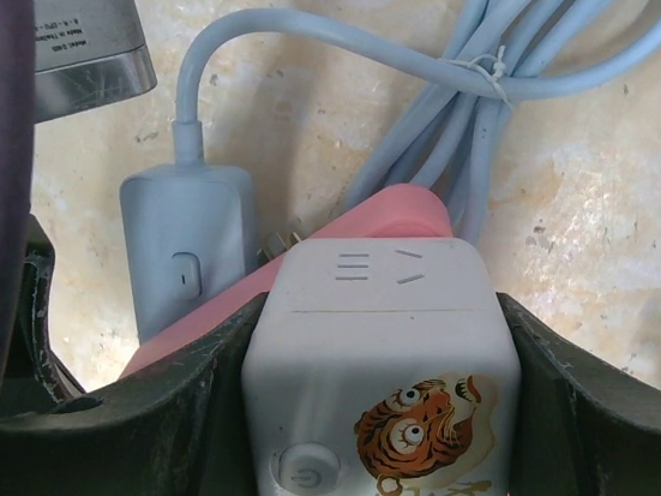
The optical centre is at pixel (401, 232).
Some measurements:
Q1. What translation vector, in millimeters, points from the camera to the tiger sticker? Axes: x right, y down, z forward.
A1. (5, 40, 104)

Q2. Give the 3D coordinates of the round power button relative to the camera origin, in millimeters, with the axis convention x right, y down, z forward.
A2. (-18, 47, 105)

